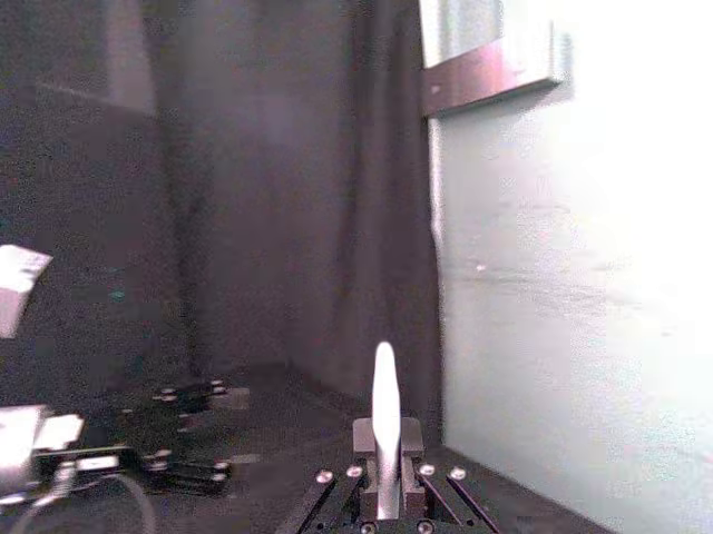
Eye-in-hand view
Q: Which has more distance from the camera: the handle @ column 384, row 389 or point column 557, row 391?
A: point column 557, row 391
Q: Tell me the distance from the camera to point column 304, row 323. I need it in cm. Just the number.
A: 84.5
Q: Point column 89, row 62 is how far from the camera? I need it in cm. Just the number.
A: 63.8
Q: Work out how far point column 152, row 118 is from the camera's viewpoint. I need it in cm. Just the number.
A: 68.5
Q: Say the depth of point column 137, row 425. I need it in cm. Just the number.
A: 33.3
Q: From where this photo was taken, how far away is point column 204, row 268? I need it in cm. Just the number.
A: 75.4
